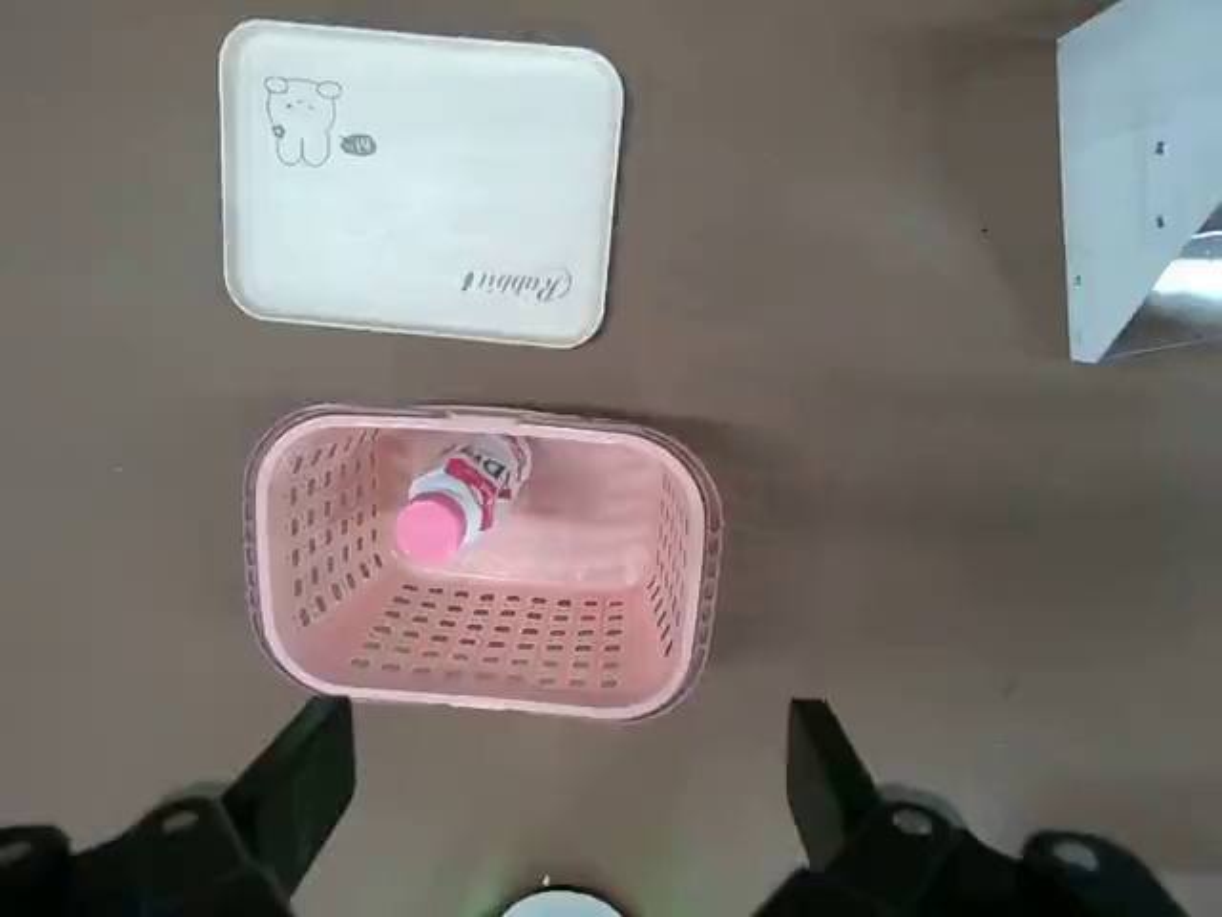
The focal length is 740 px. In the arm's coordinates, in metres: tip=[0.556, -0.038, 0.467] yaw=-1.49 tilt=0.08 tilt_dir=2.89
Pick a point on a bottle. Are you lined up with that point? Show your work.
Bottle: pixel (455, 501)
Spot straight below the gripper: (622, 448)
Gap right in the image ≈ -0.099 m
Gap up in the image ≈ -0.028 m
Image right, in the arm's axes = (cos(yaw), sin(yaw)) = (cos(-1.49), sin(-1.49)) = (0.081, -0.997)
Image up, in the arm's axes = (-sin(yaw), cos(yaw)) = (0.997, 0.081)
Move = gap right · image right + gap up · image up = -0.099 · (0.081, -0.997) + (-0.028) · (0.997, 0.081) = (-0.036, 0.096) m
Target = tip + move = (0.556, -0.038) + (-0.036, 0.096) = (0.520, 0.058) m
Distance to move = √((-0.036)² + 0.096²) = 0.103 m
Lined up (within 0.02 m)? 0.103 ≥ 0.02, so no
